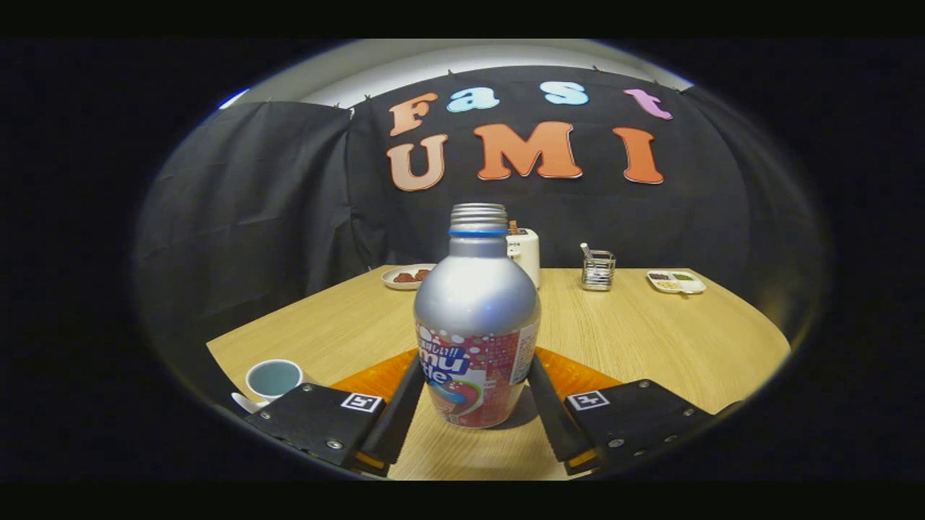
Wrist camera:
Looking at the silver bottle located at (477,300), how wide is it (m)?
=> 0.063 meters
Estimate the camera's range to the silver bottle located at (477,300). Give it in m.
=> 0.101 meters
